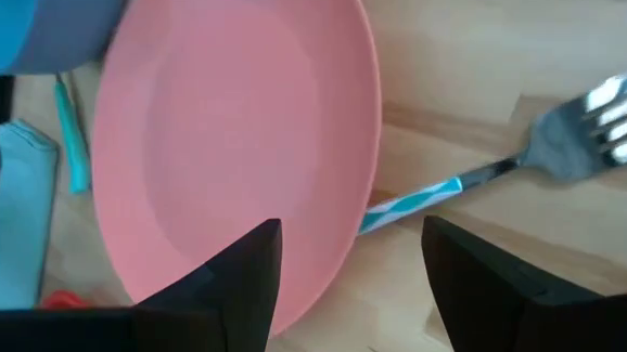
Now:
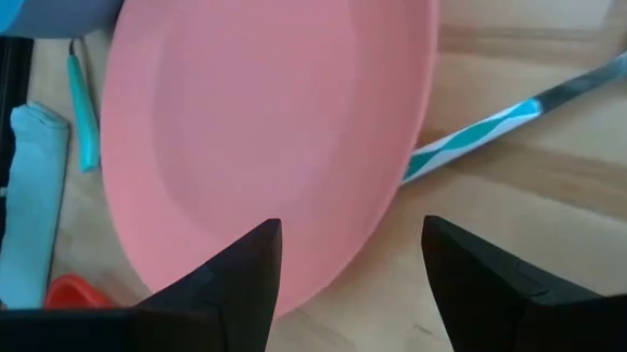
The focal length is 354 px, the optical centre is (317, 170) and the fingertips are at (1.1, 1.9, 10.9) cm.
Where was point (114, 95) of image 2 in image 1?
[104, 124]
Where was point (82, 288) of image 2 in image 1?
[75, 303]
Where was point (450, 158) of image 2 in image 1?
[397, 218]
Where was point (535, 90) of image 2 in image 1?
[461, 168]
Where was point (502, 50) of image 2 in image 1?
[434, 130]
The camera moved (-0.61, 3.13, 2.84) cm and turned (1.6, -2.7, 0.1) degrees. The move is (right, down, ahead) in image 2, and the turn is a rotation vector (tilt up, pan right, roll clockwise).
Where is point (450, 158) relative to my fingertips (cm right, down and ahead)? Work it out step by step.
In image 1: (397, 218)
Lens distortion: small
Without the rotation = (397, 218) rotated by (-1.6, 2.7, -0.1) degrees = (415, 229)
Disparity in y = 229 - 158 = 71 px
Pixels from centre = 229 - 170 = 59 px
Depth = (focal length * move down - pixels from centre * move ahead) / disparity = (354 * 3.13 - 59 * 2.84) / 71 = (1108.02 - 167.56) / 71 = 940.46 / 71 = 13.2 cm
Right of the camera = (x - centre x) * depth / focal length = (450 - 317) * 13.2 / 354 = 5.0 cm
Down from the camera = (y - centre y) * depth / focal length = (158 - 170) * 13.2 / 354 = -0.4 cm
From the fingertips = (right, down, depth) - fingertips = (5.0, -0.4, 13.2) - (1.1, 1.9, 10.9) = (3.9, -2.3, 2.3) cm
Between the fingers? no
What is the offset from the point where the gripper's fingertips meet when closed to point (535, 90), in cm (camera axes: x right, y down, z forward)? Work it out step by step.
In image 1: (461, 168)
Lens distortion: small
Without the rotation = (461, 168) rotated by (-1.6, 2.7, -0.1) degrees = (481, 178)
Disparity in y = 178 - 90 = 88 px
Pixels from centre = 178 - 170 = 8 px
Depth = (focal length * move down - pixels from centre * move ahead) / disparity = (354 * 3.13 - 8 * 2.84) / 88 = (1108.02 - 22.72) / 88 = 1085.3 / 88 = 12.3 cm
Right of the camera = (x - centre x) * depth / focal length = (535 - 317) * 12.3 / 354 = 7.6 cm
Down from the camera = (y - centre y) * depth / focal length = (90 - 170) * 12.3 / 354 = -2.8 cm
From the fingertips = (right, down, depth) - fingertips = (7.6, -2.8, 12.3) - (1.1, 1.9, 10.9) = (6.5, -4.7, 1.4) cm
Between the fingers? no
